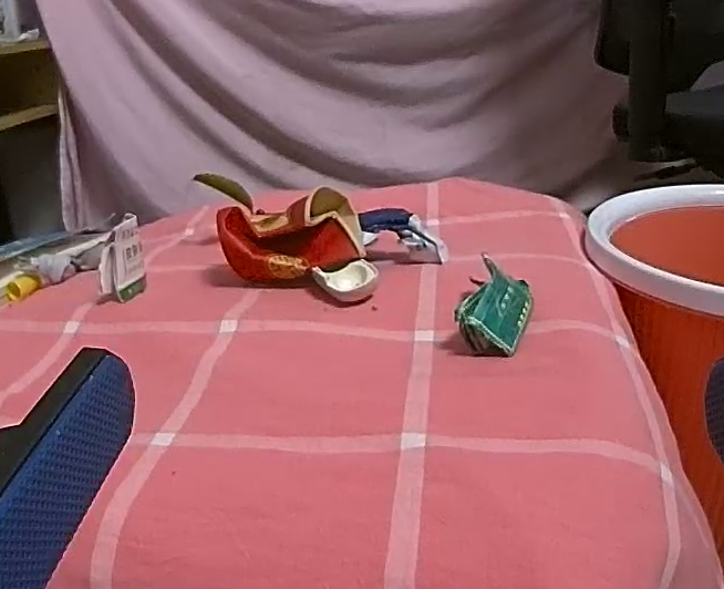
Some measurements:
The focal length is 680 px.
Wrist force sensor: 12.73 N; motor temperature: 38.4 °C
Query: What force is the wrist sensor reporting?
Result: 12.73 N
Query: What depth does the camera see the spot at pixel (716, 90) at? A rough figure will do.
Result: 919mm
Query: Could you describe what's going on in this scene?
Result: Several crumpled or discarded items, including a red and tan crumpled packet, a small green crumpled one and a white piece shaped like a shallow cup, lie on a pink cloth with white lines. A red bin with a white rim stands to the right, and a pale pink sheet hangs behind. Parts of the gripper's blue jaws show at the left and right edges.
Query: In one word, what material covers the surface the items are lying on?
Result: Cloth
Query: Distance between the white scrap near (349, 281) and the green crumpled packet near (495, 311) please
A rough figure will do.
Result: 102mm
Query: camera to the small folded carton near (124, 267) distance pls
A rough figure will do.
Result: 443mm
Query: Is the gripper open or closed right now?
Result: The gripper is open, with its blue jaws far apart at the left and right edges.
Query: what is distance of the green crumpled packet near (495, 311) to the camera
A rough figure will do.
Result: 331mm
